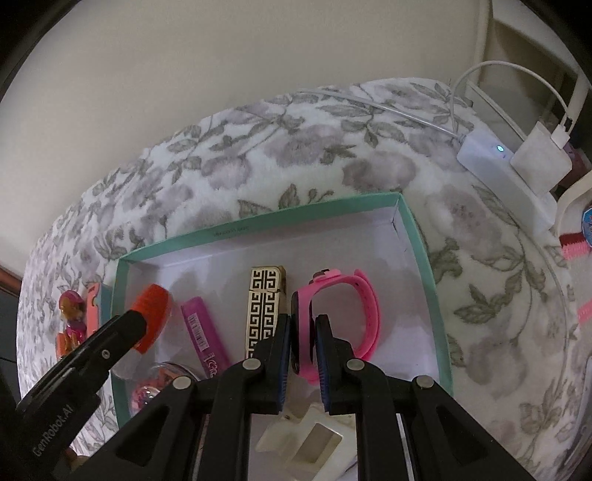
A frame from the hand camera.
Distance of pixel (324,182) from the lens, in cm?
The depth is 17.6cm.
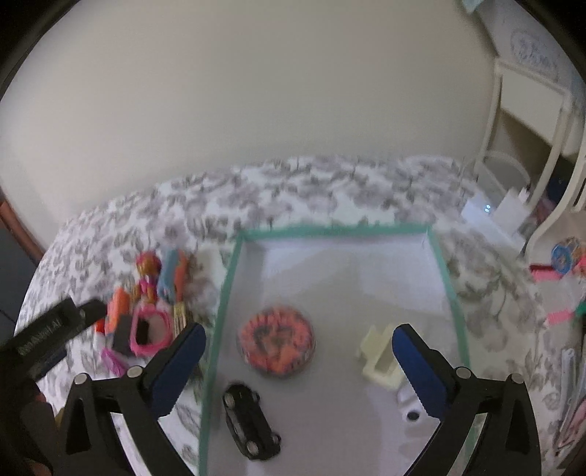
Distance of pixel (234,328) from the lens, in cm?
The depth is 21.7cm.
